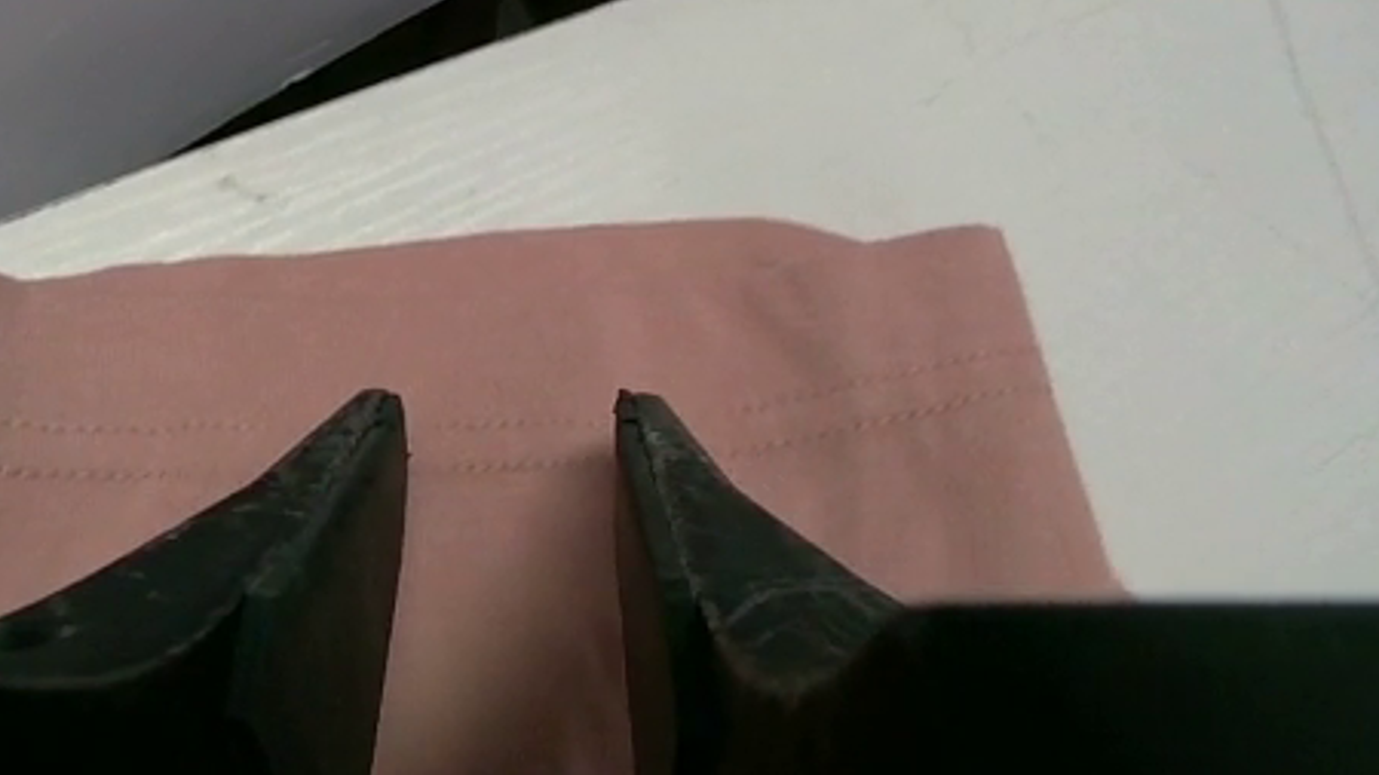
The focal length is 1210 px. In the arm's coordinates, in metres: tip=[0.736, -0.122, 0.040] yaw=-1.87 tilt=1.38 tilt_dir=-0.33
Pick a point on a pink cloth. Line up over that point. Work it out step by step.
Pink cloth: pixel (862, 381)
Spot straight below the gripper: (495, 460)
Error right in the image ≈ 0.053 m
Error up in the image ≈ 0.014 m
Image right, in the arm's axes = (cos(yaw), sin(yaw)) = (cos(-1.87), sin(-1.87)) = (-0.295, -0.956)
Image up, in the arm's axes = (-sin(yaw), cos(yaw)) = (0.956, -0.295)
Move = error right × image right + error up × image up = 0.053 × (-0.295, -0.956) + 0.014 × (0.956, -0.295) = (-0.002, -0.055) m
Target = tip + move = (0.736, -0.122) + (-0.002, -0.055) = (0.734, -0.177) m
Distance to move = √((-0.002)² + (-0.055)²) = 0.055 m
Lined up before the move (within 0.02 m)? 0.055 ≥ 0.02, so no
